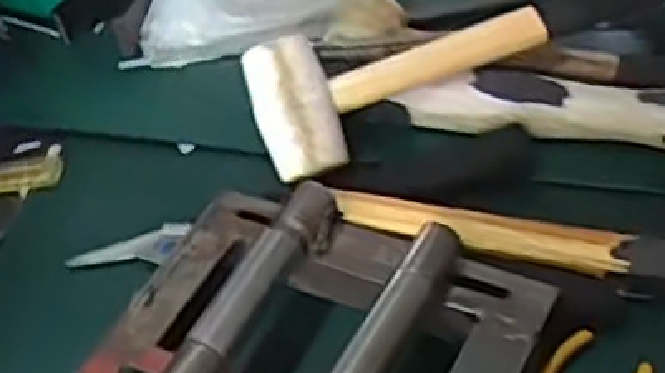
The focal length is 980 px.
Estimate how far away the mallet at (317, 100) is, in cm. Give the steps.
Edges: (255, 124), (546, 26)
Actual span ≈ 17.9 cm
Span in the image = √((546 − 255)² + (124 − 26)²) = 307 px
Depth = focal length × actual span / span in the image = 980 × 17.9 / 307 = 57.1 cm
